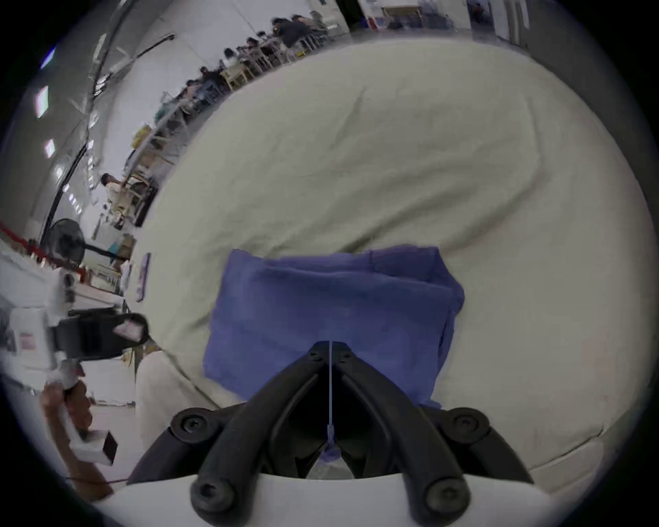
Q: how about the surface at <195, 371>, is it farther than 50 cm from the camera
True or false?
A: false
Q: Find the distance between the surface at <324, 104> and the camera. [cm]
A: 35 cm
Q: The surface at <469, 152> vs the surface at <206, 311>, which is nearer the lens?
A: the surface at <469, 152>
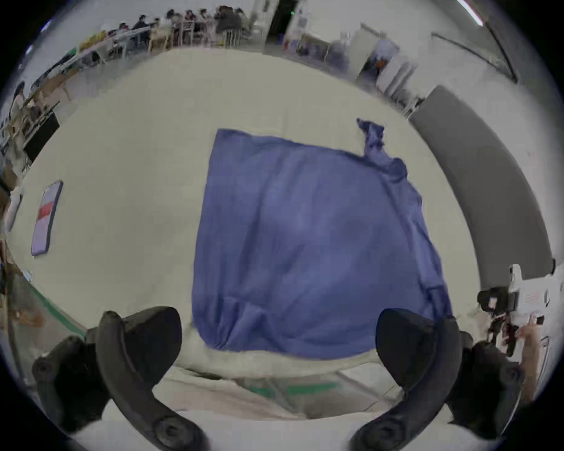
Q: how about the surface at <392, 93>, is it farther than 870 cm from the camera
True or false?
A: false
Q: Find the distance between the surface at <220, 80> and the camera. [cm]
A: 44 cm
